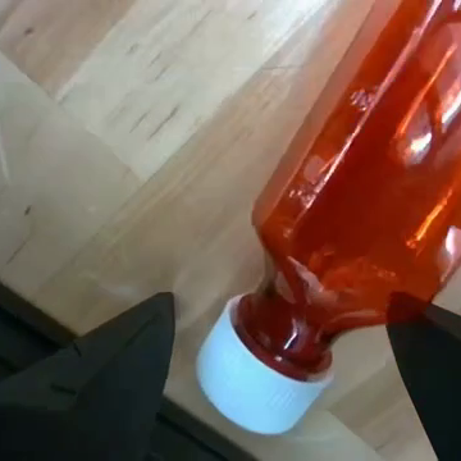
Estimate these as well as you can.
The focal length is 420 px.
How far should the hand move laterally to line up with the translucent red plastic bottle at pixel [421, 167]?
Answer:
right 26 mm
